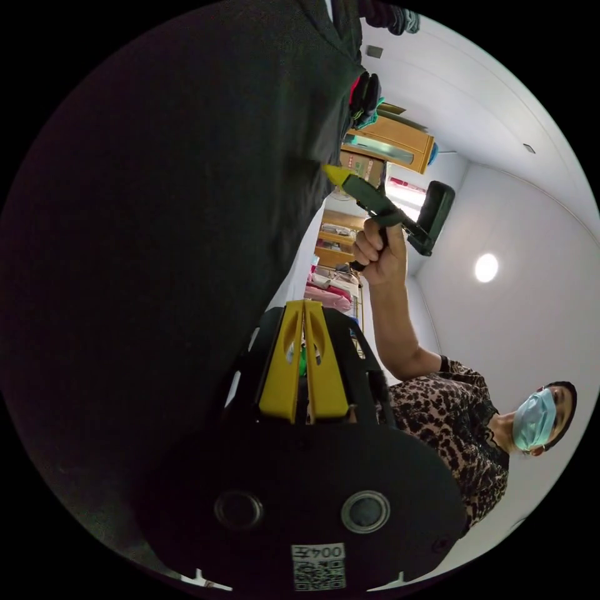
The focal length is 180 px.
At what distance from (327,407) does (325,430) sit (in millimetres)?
13

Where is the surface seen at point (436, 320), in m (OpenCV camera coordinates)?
(2.731, 0.309, 3.009)

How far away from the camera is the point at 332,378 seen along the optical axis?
0.072m

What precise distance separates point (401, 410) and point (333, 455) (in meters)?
0.335

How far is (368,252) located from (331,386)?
8.10 inches

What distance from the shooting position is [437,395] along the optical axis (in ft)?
0.812

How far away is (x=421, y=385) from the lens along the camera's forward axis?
288mm

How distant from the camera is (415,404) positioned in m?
0.266

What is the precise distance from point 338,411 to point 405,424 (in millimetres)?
312

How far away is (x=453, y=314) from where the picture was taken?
8.427 feet

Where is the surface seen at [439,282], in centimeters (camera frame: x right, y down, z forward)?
(280.2, -47.4, 299.5)

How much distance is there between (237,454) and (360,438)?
1.54 inches

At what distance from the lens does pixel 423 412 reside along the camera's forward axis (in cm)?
24.3

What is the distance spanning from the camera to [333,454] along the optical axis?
42 mm

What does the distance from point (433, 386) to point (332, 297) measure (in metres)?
1.911

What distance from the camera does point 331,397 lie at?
0.213 ft

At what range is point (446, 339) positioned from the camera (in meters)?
2.650

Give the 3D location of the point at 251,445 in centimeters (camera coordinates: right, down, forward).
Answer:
(-1.6, 4.4, 4.3)
